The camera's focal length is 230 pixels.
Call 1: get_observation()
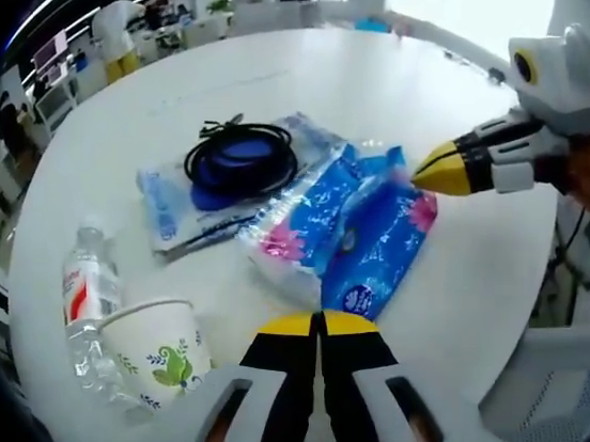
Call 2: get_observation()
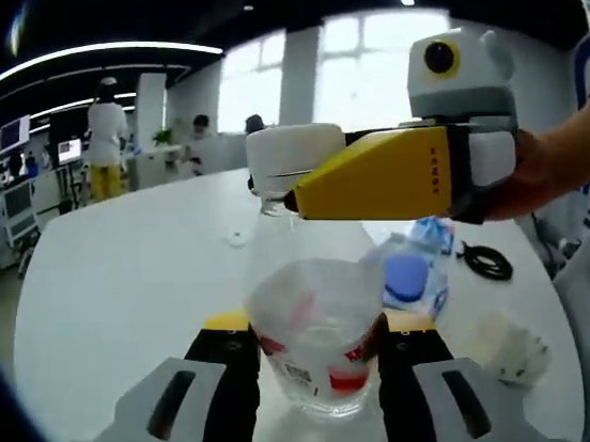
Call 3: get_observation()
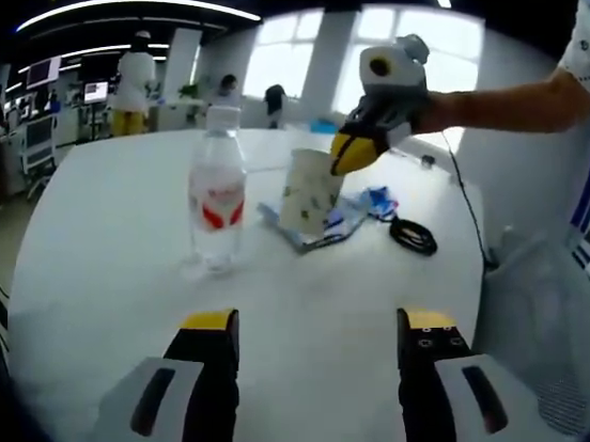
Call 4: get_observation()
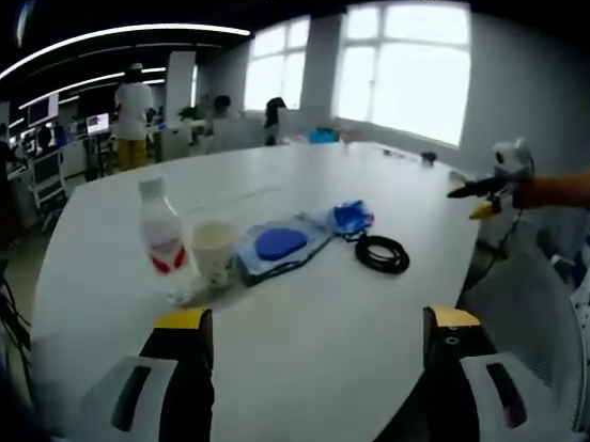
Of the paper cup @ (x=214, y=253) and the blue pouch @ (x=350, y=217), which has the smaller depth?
The paper cup is closer.
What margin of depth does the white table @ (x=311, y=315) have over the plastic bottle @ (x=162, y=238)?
The gap is 6.2 cm.
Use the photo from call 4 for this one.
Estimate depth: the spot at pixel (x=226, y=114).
It's 214.3 cm away.
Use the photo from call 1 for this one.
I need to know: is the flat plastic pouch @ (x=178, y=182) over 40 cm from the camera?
No
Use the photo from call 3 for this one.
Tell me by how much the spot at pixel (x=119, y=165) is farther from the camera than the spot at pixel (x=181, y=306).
25.6 cm, approximately.
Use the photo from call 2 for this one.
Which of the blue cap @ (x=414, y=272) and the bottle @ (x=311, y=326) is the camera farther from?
The blue cap.
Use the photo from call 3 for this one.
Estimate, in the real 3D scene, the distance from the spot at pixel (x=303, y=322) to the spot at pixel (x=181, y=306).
About 12.7 cm, straight-line.
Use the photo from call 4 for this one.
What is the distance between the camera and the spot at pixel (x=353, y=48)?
229.4 cm or so.
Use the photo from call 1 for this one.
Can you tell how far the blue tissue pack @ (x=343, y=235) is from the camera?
That's 14.3 cm.
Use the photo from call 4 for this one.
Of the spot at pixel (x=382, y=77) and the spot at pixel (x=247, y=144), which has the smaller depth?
That's the spot at pixel (x=247, y=144).
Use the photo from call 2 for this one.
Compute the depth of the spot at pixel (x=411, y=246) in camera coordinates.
The depth is 35.2 cm.
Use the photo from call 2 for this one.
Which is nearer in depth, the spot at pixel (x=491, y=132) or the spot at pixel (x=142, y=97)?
The spot at pixel (x=491, y=132) is closer to the camera.
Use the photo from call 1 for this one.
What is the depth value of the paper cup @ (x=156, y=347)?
Somewhere near 8.8 cm.
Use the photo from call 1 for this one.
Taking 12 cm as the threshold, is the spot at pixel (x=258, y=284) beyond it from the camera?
Yes
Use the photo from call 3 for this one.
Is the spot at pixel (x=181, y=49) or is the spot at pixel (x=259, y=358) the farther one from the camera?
The spot at pixel (x=181, y=49) is deeper.
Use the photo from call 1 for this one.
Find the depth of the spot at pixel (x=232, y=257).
Close to 18.2 cm.
